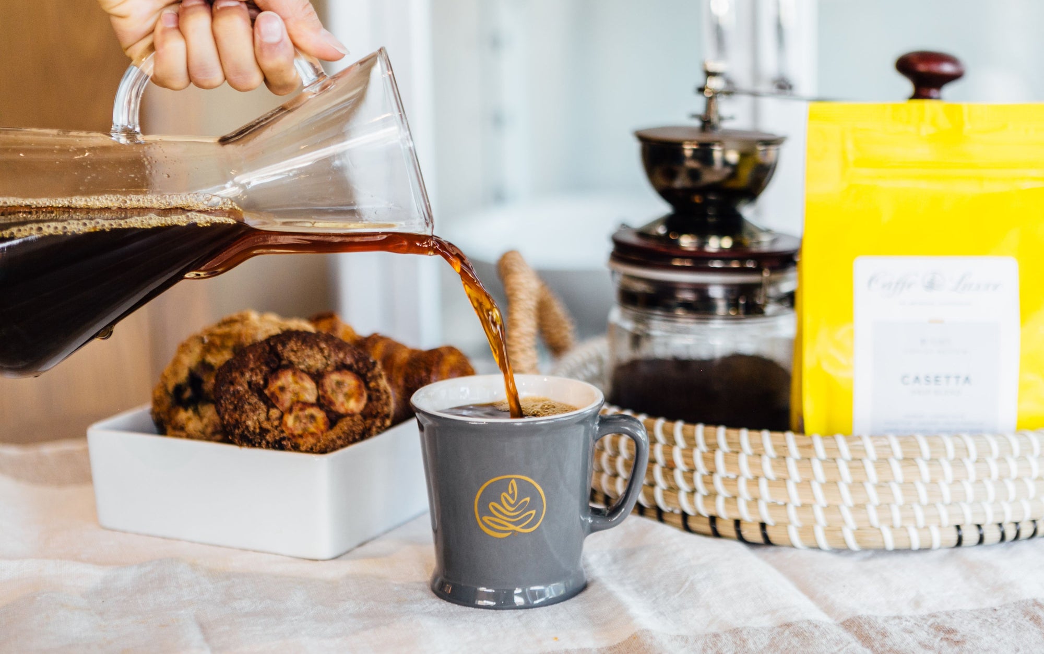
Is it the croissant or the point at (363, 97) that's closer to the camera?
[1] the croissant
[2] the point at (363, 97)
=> 2
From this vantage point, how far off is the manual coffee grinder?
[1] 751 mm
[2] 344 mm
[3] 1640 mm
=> 1
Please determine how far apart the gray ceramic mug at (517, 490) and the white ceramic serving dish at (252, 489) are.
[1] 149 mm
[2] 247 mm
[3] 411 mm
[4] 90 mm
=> 1
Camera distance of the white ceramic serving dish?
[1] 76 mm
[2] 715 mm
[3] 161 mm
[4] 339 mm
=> 2
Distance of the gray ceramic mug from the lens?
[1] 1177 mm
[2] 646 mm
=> 2
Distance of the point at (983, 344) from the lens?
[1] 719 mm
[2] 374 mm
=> 1
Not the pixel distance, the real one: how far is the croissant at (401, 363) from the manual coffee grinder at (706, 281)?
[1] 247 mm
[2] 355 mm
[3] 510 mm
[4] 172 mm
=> 4
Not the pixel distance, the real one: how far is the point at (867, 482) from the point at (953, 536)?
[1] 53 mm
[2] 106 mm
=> 1
